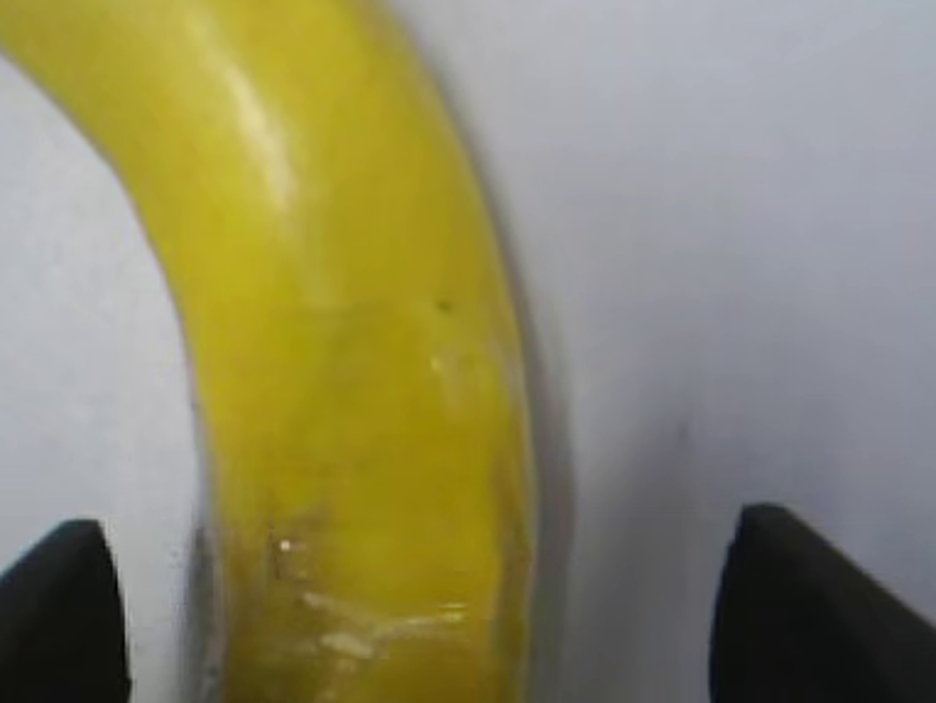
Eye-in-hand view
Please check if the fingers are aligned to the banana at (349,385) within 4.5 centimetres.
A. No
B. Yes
B.
